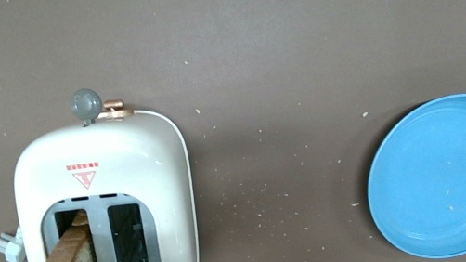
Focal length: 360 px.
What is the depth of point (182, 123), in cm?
42.0
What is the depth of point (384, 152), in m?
0.418
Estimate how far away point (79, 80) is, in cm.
40.5
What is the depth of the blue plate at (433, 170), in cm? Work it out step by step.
Physical size ≈ 19.2 cm
Edges: (432, 101), (432, 257)
Size in pixels = 257 - 101 = 156 px
Distance from the camera = focal length * physical size / size in pixels = 360 * 19.2 / 156 = 44.3 cm
